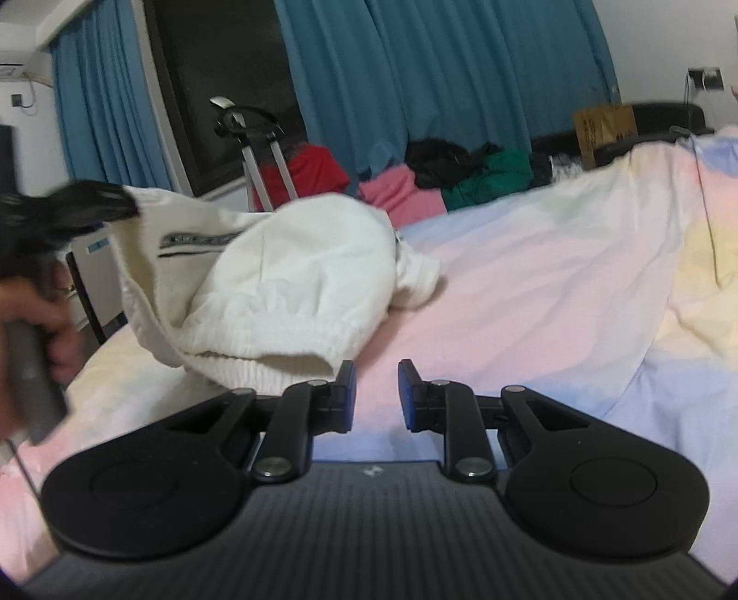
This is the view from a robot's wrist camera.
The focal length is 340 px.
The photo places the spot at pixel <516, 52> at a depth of 45.0 in.
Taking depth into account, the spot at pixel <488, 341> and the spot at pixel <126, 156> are 77.9 in apart.
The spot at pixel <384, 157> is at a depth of 51.3 in.
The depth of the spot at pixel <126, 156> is 54.3 in.
